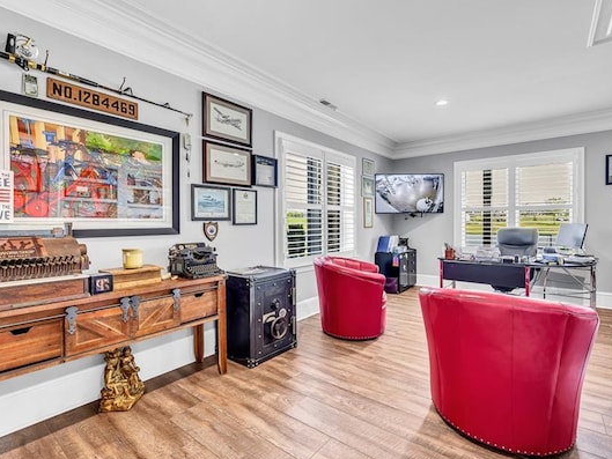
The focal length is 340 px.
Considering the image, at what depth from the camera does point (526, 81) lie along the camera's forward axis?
3.27 metres

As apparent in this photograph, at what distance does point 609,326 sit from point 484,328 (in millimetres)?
3222

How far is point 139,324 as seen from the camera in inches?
88.7

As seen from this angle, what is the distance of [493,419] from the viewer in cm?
168

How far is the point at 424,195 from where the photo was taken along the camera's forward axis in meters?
5.55

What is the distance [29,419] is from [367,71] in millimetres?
3551

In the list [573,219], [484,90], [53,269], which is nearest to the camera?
[53,269]

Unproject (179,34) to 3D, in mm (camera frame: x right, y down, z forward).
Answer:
(-927, -1455, 2617)

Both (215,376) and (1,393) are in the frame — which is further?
(215,376)

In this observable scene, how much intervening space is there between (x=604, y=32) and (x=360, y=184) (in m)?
3.37

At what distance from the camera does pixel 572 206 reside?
4526 mm

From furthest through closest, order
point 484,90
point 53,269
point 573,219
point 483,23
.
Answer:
1. point 573,219
2. point 484,90
3. point 483,23
4. point 53,269

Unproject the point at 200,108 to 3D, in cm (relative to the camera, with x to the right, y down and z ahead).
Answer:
(-90, -106, 305)

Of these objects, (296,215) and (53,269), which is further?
(296,215)

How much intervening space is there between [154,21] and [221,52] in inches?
21.4

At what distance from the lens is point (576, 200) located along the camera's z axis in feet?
14.7

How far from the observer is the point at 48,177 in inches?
87.6

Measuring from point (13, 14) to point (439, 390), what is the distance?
3299 mm

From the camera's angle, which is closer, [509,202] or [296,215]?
[296,215]

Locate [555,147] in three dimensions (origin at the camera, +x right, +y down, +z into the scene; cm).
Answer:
(358, -117, 463)

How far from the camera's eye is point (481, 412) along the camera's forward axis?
1713mm

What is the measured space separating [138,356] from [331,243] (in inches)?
109

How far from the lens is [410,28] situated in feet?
7.97
